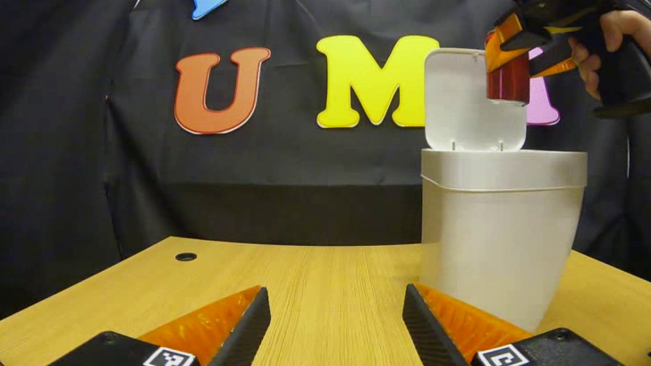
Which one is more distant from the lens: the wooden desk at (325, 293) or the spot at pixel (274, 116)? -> The spot at pixel (274, 116), by depth.
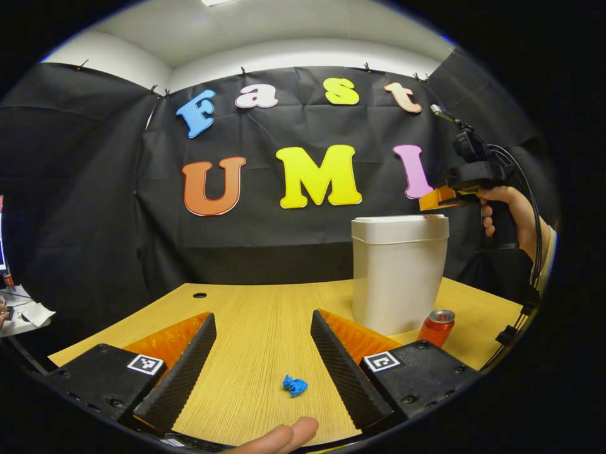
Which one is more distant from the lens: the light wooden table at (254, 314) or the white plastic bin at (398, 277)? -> The light wooden table, by depth.
